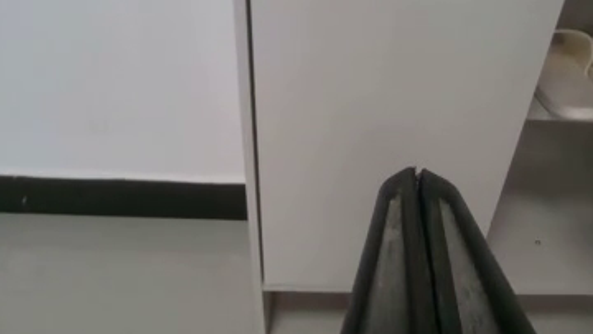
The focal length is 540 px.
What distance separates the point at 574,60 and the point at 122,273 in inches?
27.32

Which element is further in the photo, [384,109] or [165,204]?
[165,204]

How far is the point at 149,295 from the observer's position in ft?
2.654

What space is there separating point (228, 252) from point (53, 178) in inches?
11.41

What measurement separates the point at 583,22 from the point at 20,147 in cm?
83.3

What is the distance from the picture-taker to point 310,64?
0.456 metres

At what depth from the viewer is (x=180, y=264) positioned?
2.795ft

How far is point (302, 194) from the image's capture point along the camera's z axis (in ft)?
1.773

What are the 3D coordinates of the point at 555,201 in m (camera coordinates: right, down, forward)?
(0.391, 0.051, 0.771)

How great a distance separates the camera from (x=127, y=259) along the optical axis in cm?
85.9

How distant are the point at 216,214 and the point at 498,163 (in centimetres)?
52.4

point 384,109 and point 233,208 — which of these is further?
point 233,208

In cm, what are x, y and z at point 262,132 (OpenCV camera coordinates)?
(-2.9, -3.0, 49.4)

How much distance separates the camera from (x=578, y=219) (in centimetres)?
74.1

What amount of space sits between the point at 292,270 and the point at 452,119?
0.250m

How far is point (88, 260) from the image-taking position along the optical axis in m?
0.857

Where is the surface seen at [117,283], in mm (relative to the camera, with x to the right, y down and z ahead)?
(-260, 174, 825)

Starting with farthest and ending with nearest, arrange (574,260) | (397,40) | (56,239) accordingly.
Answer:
(56,239), (574,260), (397,40)

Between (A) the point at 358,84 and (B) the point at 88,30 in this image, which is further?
(B) the point at 88,30

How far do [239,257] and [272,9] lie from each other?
1.681 feet

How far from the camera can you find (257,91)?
47.0 cm

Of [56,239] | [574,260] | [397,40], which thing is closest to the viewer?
[397,40]

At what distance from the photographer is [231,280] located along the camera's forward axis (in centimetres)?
82.8
